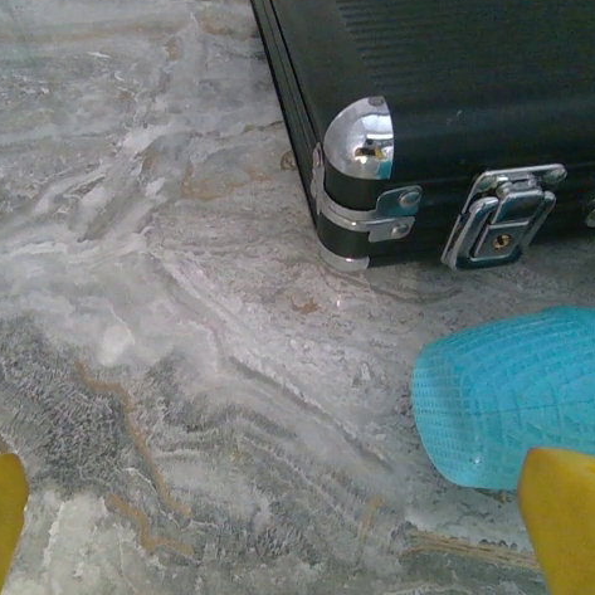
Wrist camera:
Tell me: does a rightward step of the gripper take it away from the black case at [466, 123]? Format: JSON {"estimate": false}
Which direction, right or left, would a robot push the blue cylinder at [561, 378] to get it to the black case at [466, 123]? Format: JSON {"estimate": "left"}
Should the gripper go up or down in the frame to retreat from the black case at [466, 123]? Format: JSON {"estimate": "down"}
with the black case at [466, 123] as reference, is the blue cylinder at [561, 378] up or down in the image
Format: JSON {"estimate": "down"}
